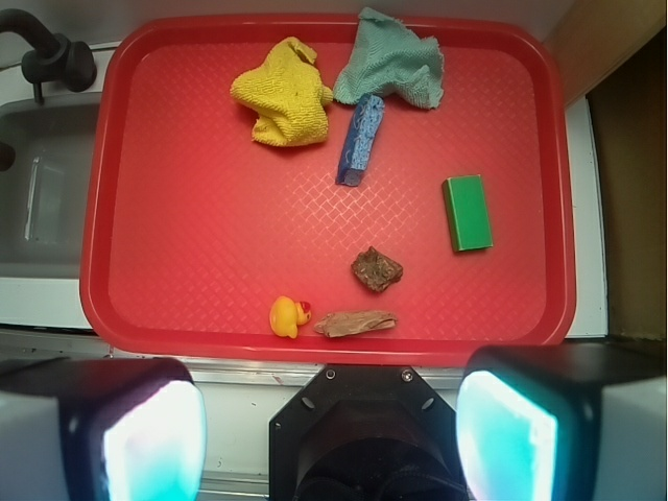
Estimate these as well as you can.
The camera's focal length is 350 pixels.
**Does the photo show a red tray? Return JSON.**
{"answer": true}

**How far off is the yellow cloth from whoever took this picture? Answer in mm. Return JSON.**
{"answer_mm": 270}

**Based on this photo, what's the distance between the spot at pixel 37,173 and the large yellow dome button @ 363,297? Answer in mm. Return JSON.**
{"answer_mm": null}

